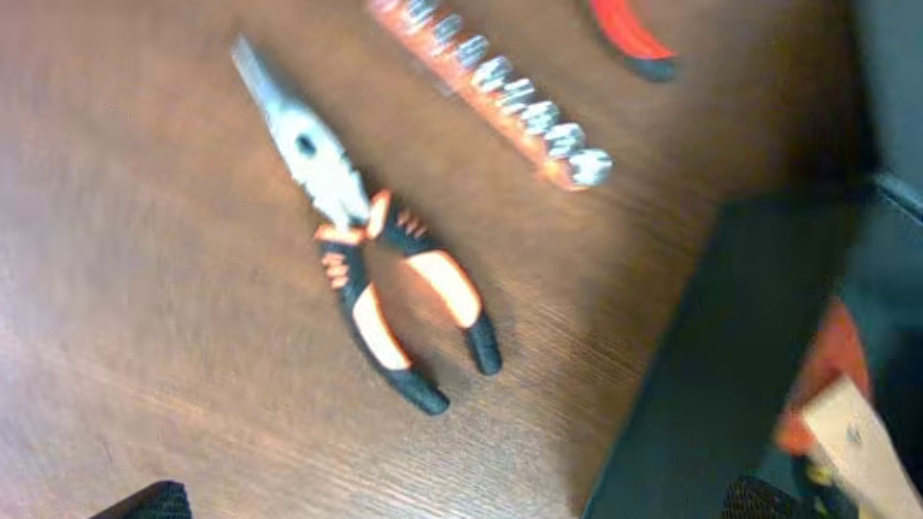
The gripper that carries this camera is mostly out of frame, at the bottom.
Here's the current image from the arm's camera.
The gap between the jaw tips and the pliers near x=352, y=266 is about 14.2 cm.
